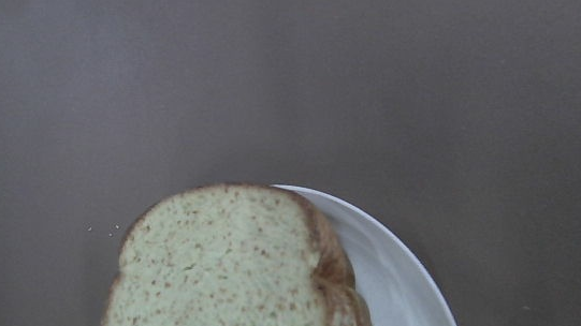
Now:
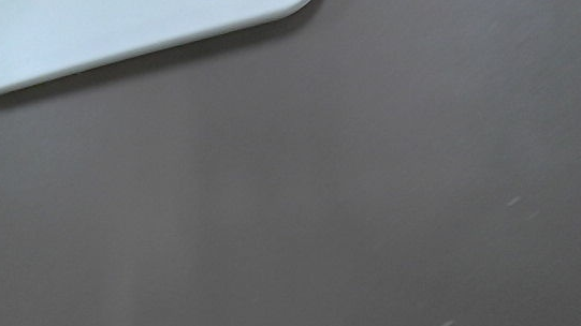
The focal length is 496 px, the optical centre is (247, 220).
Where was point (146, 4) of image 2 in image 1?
out of view
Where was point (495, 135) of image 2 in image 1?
out of view
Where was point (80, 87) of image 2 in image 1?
out of view
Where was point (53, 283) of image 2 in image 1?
[241, 99]
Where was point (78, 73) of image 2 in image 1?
out of view
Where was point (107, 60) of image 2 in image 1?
out of view
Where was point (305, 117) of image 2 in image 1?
out of view
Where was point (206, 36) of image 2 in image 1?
out of view
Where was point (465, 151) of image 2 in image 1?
out of view
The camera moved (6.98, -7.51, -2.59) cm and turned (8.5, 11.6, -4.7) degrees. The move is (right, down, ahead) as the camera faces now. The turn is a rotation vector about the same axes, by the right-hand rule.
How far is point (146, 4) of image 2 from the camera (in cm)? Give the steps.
Match in image 1: out of view, so can't triangulate
Depth ~ 36.5 cm
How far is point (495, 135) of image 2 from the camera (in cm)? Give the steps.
Match in image 1: out of view, so can't triangulate
Depth ~ 26.4 cm
